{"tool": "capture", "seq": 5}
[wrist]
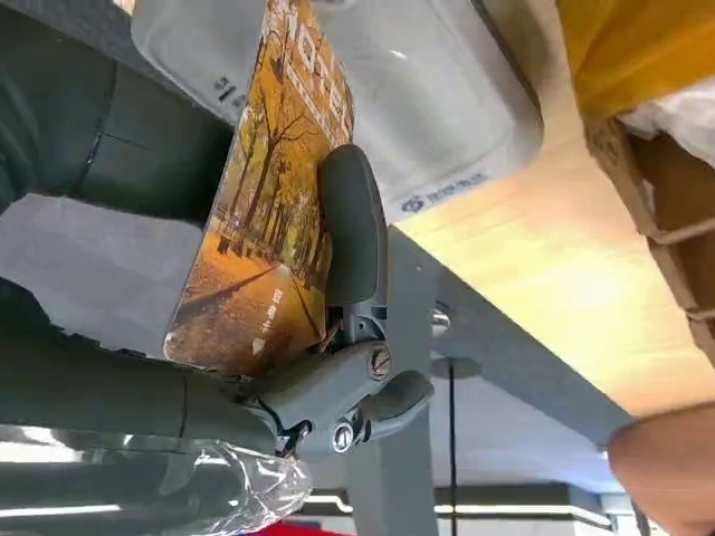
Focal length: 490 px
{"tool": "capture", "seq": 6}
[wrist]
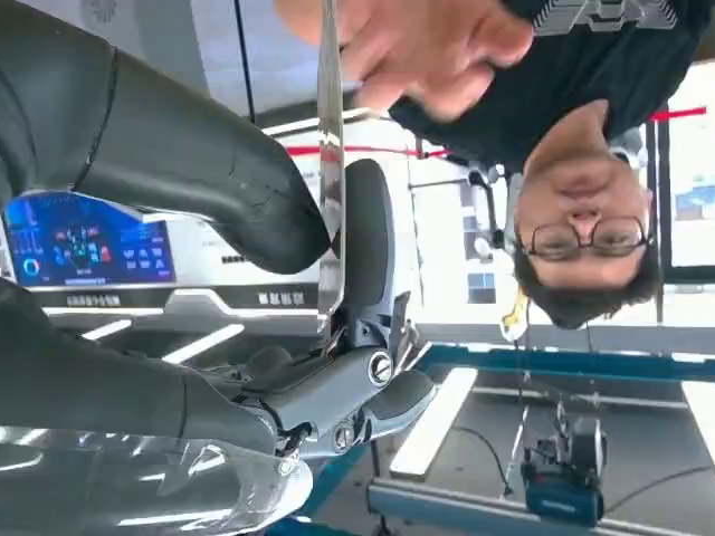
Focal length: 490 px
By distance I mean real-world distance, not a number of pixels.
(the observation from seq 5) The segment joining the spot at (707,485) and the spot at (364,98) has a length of 51 cm.
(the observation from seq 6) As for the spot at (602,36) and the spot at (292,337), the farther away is the spot at (292,337).
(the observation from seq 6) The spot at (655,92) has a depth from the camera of 78 cm.
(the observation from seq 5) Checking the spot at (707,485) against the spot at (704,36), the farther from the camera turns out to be the spot at (707,485).
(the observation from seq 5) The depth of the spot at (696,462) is 47 cm.
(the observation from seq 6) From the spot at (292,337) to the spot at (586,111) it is 690 cm.
